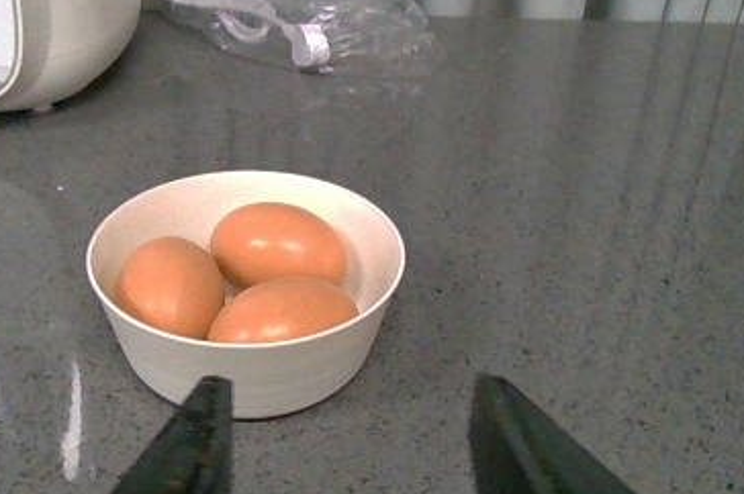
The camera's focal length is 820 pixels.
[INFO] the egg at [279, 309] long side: 5 centimetres
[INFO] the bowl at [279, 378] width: 11 centimetres
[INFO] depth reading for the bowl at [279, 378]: 27 centimetres
